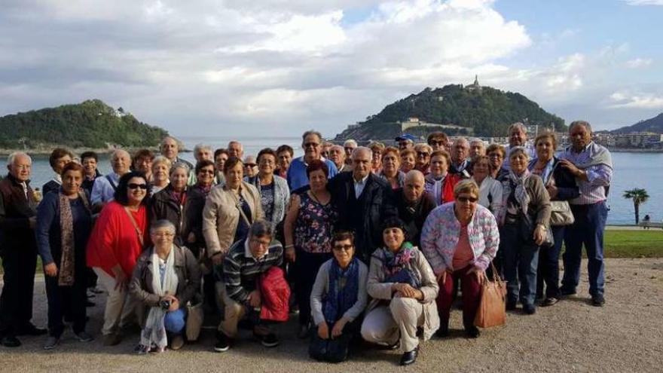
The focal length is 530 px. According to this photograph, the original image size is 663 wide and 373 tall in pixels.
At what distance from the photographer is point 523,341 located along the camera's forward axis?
5.64 metres

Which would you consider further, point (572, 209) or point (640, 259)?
point (640, 259)

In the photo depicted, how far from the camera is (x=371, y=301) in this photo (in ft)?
17.8

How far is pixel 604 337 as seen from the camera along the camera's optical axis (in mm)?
5758

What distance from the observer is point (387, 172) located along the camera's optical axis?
6328mm

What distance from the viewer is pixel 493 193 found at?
20.6 ft

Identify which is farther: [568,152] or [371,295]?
[568,152]

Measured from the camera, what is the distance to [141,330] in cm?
597

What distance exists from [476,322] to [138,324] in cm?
384

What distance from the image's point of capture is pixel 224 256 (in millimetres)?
5680

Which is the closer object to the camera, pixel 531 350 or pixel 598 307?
pixel 531 350

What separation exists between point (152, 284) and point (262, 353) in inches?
53.1

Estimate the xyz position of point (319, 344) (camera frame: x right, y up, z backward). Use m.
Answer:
(-0.12, -1.57, -5.24)

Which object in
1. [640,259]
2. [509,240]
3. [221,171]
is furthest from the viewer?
[640,259]

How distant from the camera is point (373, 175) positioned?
18.7ft

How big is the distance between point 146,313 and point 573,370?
4318 mm

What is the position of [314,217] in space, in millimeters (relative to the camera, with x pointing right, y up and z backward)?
(-183, -334, -5691)

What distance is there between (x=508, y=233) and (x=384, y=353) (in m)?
2.25

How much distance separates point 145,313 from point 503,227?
424cm

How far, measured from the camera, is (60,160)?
6.01 metres

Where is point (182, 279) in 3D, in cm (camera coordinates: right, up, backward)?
(-159, -99, -562)

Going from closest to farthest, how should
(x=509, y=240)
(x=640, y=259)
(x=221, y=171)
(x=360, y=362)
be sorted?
(x=360, y=362), (x=509, y=240), (x=221, y=171), (x=640, y=259)

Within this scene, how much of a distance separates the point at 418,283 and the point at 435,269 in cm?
47
